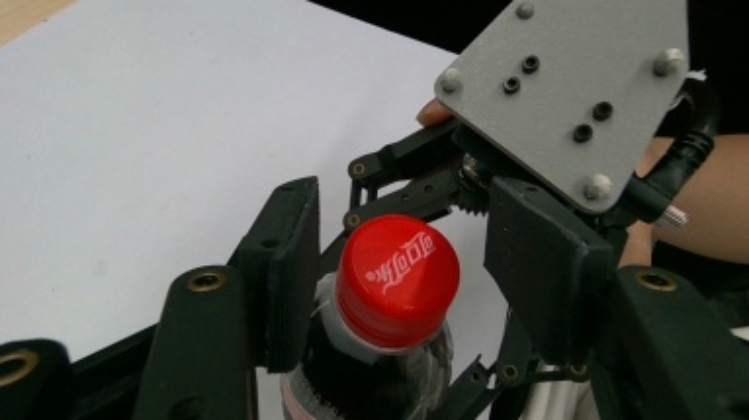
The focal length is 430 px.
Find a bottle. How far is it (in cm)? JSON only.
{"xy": [364, 385], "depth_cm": 12.4}
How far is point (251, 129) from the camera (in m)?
0.371
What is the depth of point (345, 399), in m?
0.126
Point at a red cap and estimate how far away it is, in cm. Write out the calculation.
Location: (397, 280)
Edges: (366, 338), (424, 223)
Size in pixels = √((424 - 366)² + (338 - 223)²) = 129 px
True size ≈ 3.5 cm
Distance = focal length · true size / size in pixels = 430 · 3.5 / 129 = 11.7 cm
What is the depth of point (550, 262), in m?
0.082
